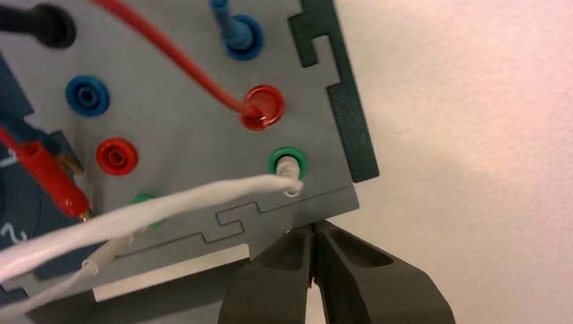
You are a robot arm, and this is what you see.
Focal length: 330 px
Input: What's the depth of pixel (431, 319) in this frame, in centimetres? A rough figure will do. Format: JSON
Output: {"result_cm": 7}
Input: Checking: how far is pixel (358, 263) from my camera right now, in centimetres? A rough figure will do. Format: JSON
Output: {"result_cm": 9}
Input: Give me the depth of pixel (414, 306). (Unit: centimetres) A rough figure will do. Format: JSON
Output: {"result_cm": 7}
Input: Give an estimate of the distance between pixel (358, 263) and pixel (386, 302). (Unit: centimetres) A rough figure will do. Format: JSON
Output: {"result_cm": 2}
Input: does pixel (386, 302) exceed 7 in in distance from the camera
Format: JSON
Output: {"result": false}
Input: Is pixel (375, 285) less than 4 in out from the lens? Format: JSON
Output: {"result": true}
